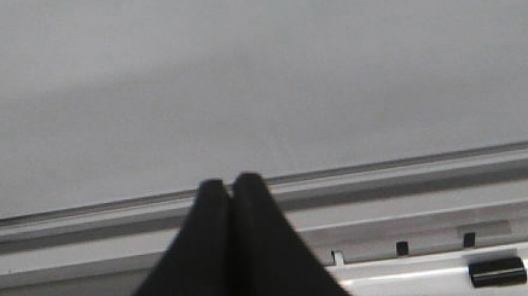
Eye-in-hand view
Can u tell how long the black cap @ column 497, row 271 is ~3.3 centimetres
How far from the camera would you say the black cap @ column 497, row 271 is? ~36.2 centimetres
